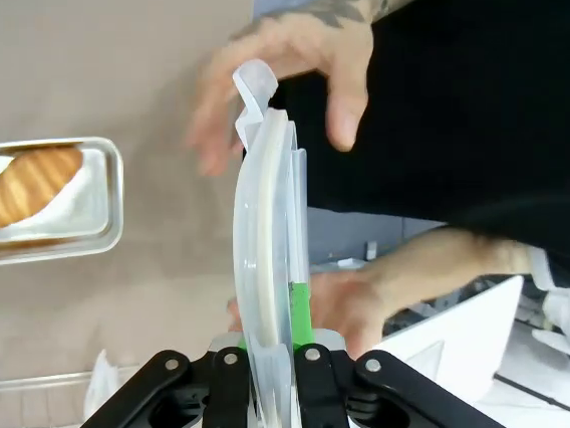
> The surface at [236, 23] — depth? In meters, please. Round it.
0.45
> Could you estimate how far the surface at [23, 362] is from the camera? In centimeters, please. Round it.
37
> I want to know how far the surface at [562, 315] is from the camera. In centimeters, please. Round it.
172
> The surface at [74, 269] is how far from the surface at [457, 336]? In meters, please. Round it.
1.13
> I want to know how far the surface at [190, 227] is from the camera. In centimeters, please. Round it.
47
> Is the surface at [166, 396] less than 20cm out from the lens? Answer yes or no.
yes
